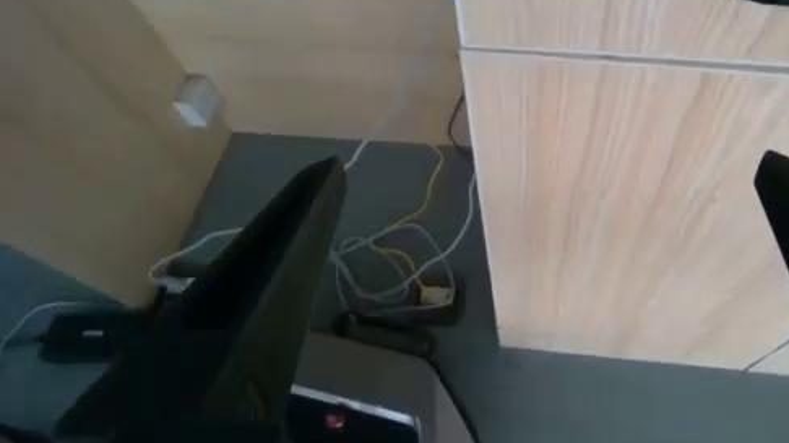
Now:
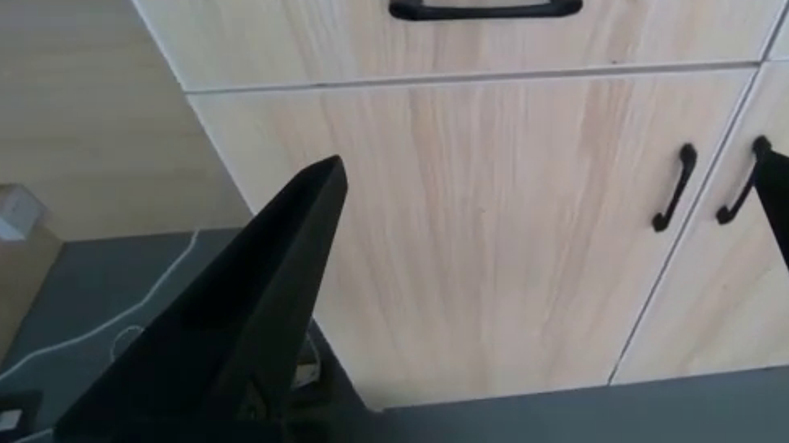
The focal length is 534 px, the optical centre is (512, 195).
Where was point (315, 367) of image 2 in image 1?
[450, 291]
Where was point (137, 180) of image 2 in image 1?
[298, 88]
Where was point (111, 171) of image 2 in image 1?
[277, 76]
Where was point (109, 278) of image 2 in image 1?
[270, 178]
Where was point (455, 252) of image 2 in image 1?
[661, 230]
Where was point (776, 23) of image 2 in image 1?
out of view
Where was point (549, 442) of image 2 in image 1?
[677, 408]
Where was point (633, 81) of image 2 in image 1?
out of view
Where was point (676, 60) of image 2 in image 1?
out of view
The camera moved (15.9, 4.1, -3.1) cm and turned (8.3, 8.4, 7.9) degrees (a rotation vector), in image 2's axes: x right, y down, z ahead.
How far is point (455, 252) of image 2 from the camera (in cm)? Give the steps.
Match in image 1: (661, 230)
Lens distortion: small
With the camera's turn undone = (661, 230) rotated by (-8.3, -8.4, -7.9) degrees = (590, 291)
Parallax in x = 590 − 455 = 135 px
Pixels from centre = 590 − 512 = 78 px
Depth = (focal length × move right − pixels from centre × move ahead) ÷ parallax = (534 × 15.9 − 78 × (-3.1)) ÷ 135 = (8490.6 − (-241.8)) ÷ 135 = 8732.4 ÷ 135 = 64.7 cm
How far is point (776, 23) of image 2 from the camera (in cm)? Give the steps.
Match in image 1: out of view, so can't triangulate
Estimated depth ≈ 41.3 cm
